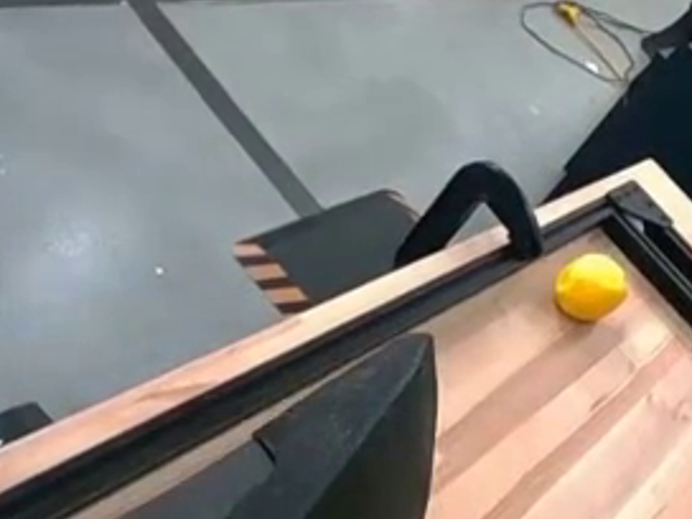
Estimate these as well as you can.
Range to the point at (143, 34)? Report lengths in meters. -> 2.063 meters
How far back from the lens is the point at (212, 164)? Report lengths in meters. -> 1.881 meters
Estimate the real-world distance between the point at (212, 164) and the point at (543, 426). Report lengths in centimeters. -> 141.5 centimeters
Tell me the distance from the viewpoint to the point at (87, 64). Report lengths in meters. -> 1.924 meters
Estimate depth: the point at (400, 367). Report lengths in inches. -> 3.7 inches
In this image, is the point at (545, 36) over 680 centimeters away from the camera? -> no
